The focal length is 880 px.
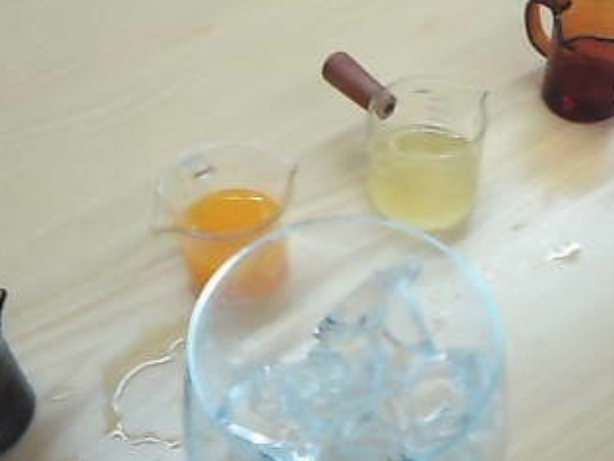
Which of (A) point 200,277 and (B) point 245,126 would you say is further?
(B) point 245,126

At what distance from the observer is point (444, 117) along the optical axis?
45.8cm

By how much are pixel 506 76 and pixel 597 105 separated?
0.207 ft

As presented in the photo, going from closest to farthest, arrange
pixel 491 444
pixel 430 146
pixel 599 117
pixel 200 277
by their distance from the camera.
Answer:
pixel 491 444 → pixel 200 277 → pixel 430 146 → pixel 599 117

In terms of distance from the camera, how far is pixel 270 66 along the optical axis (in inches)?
21.49

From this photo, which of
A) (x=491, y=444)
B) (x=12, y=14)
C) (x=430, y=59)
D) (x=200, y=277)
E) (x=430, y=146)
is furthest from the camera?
(x=12, y=14)

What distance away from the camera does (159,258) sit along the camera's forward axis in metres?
0.45

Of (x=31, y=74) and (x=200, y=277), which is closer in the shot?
(x=200, y=277)

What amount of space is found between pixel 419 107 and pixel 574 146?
0.10 metres

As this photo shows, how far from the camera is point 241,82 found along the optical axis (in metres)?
0.54

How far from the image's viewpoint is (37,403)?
1.321 feet

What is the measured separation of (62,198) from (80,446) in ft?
0.48

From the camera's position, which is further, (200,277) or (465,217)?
(465,217)

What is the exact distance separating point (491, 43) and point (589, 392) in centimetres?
25.4

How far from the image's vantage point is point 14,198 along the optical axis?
0.48 metres

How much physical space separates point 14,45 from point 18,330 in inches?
8.51

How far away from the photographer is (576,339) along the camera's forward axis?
0.41m

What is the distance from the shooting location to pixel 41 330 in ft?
1.41

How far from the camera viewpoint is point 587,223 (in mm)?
455

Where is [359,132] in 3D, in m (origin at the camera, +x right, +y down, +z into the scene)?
(0.030, -0.056, 0.506)

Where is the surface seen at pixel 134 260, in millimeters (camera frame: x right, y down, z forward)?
(-86, 15, 453)

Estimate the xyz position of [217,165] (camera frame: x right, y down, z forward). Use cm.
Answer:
(-4.2, -3.1, 42.7)

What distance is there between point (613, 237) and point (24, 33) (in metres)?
0.38
